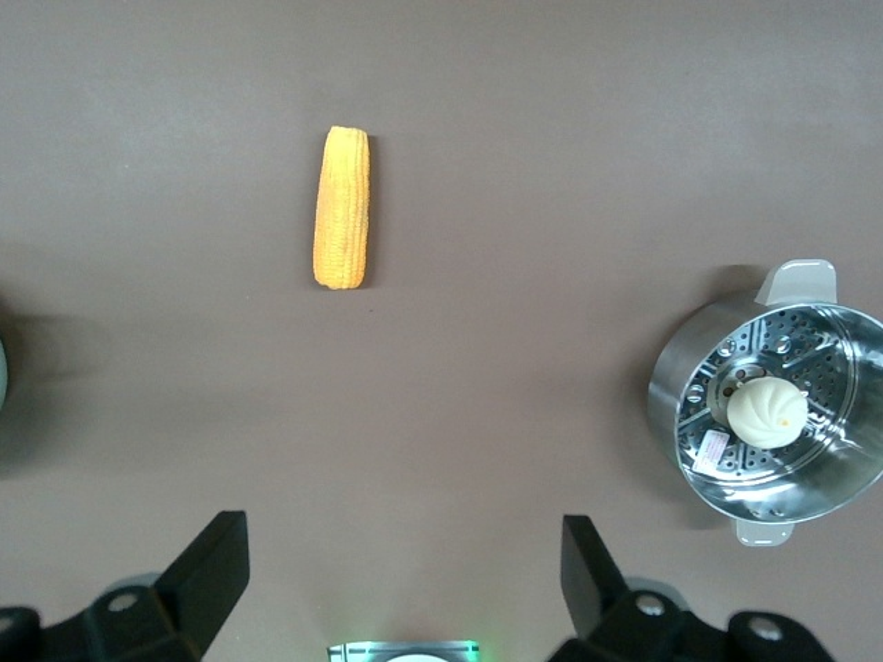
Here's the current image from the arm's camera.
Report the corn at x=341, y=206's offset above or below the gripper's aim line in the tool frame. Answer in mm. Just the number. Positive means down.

-140

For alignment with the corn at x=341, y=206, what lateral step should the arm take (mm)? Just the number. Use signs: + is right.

-84

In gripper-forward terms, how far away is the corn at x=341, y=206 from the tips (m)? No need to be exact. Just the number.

0.36

